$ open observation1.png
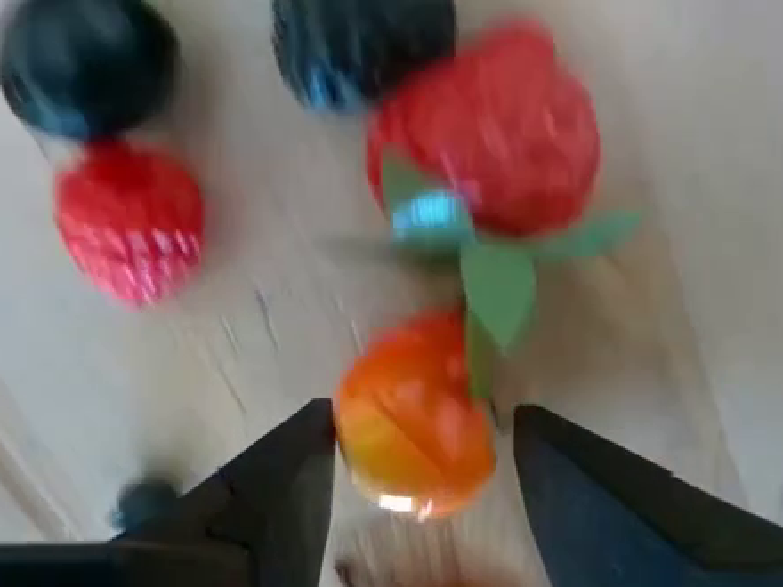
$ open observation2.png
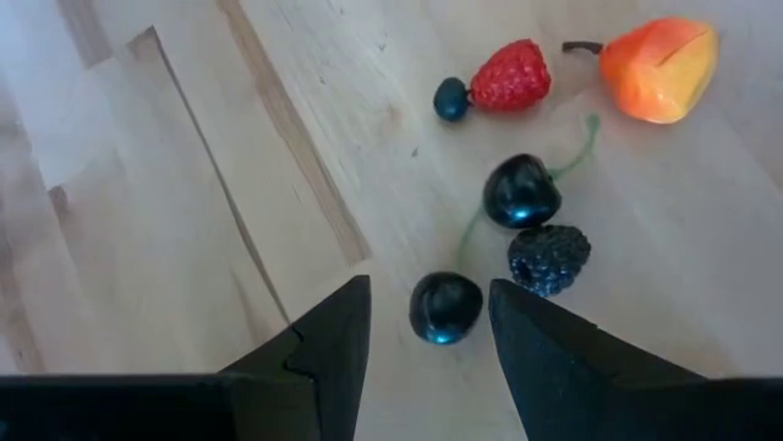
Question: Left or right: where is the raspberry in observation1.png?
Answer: left

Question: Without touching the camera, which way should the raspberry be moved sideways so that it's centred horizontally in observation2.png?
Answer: left

